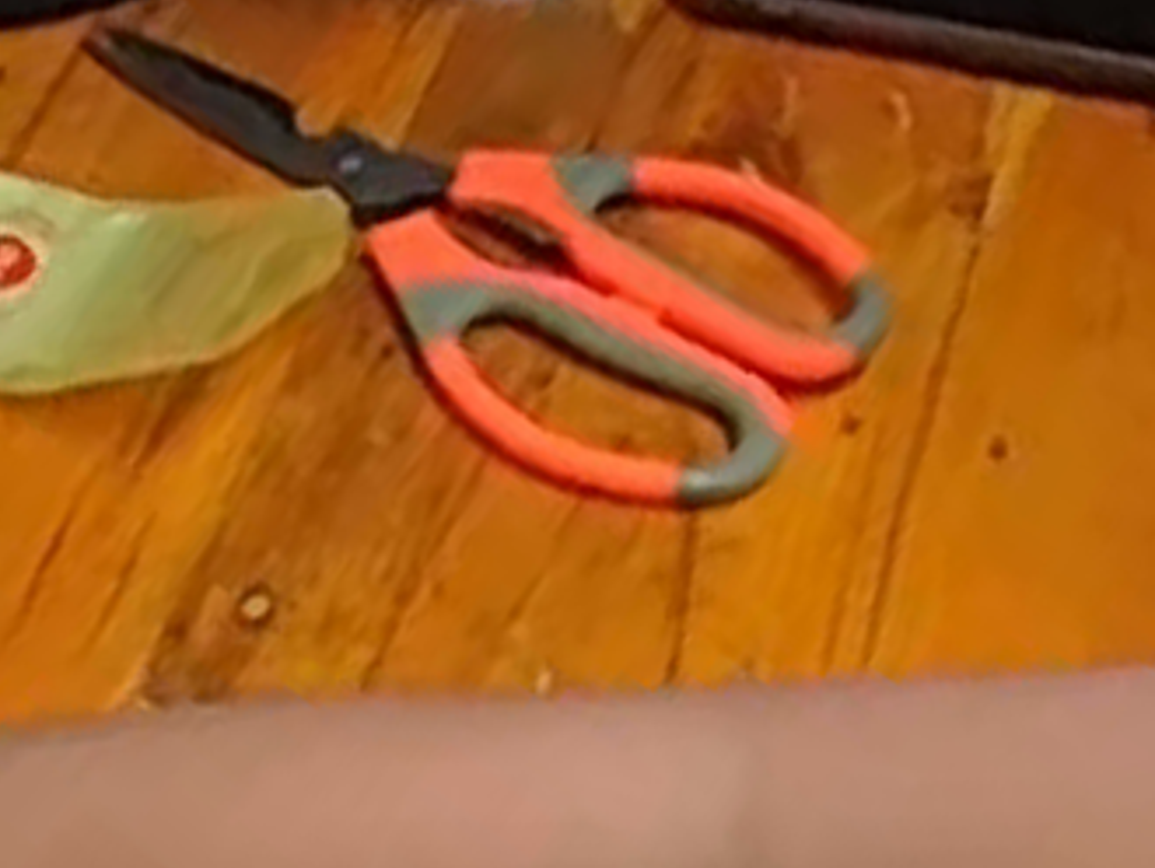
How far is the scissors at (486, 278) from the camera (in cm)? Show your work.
Opposite edges: (102, 69), (859, 243)
Actual span parallel to the image plane ≈ 16.6 cm
Span in the image = √((859 - 102)² + (243 - 69)²) = 777 px
Focal length ≈ 2630 px
Depth = focal length · actual span / span in the image = 2630 · 16.6 / 777 = 56.2 cm
